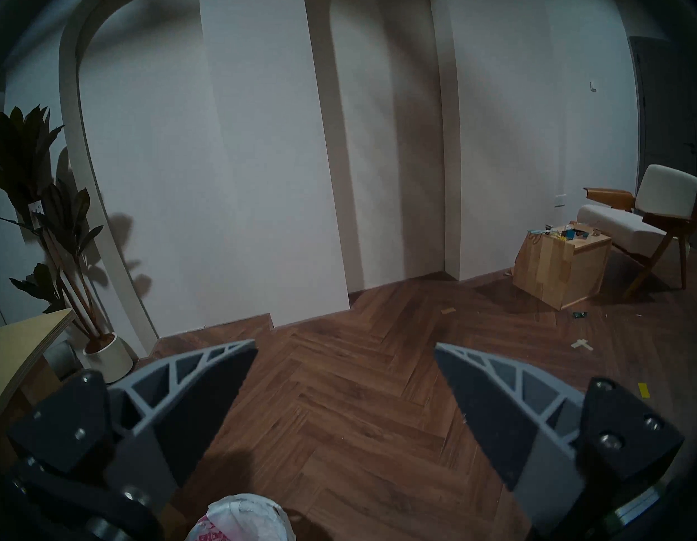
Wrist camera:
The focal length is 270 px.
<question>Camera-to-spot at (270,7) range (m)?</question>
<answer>Roughly 1.04 meters.</answer>
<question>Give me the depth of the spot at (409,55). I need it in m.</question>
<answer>Roughly 1.45 meters.</answer>
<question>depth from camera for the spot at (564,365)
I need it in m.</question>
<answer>Roughly 1.05 meters.</answer>
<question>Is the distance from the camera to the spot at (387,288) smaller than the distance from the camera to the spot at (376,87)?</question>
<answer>No.</answer>
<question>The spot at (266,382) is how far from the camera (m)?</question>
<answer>Roughly 1.23 meters.</answer>
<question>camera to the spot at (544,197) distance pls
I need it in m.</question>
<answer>Roughly 1.83 meters.</answer>
